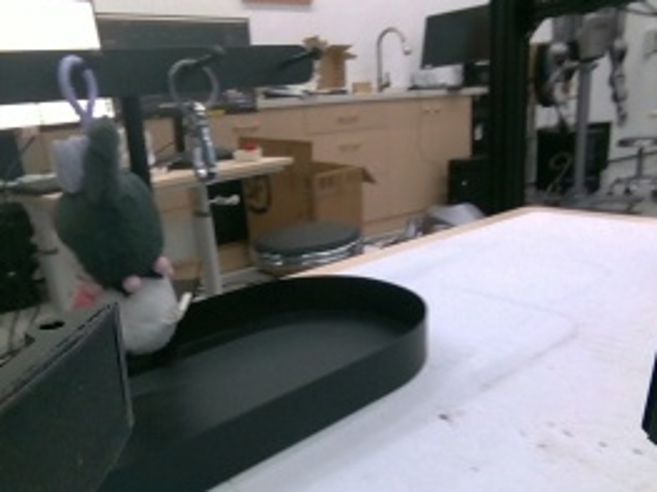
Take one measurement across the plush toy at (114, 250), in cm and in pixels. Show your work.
True size ≈ 12.8 cm
Edges: (87, 130), (138, 354)
Size in pixels = √((138 − 87)² + (354 − 130)²) = 230 px
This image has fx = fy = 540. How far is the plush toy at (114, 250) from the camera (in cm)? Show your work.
Depth = focal length × true size / size in pixels = 540 × 12.8 / 230 = 30.1 cm
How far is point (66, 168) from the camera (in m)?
0.276
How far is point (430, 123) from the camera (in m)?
3.555
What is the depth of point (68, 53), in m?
0.276
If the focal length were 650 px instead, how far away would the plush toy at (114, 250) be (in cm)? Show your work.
Depth = focal length × true size / size in pixels = 650 × 12.8 / 230 = 36.2 cm
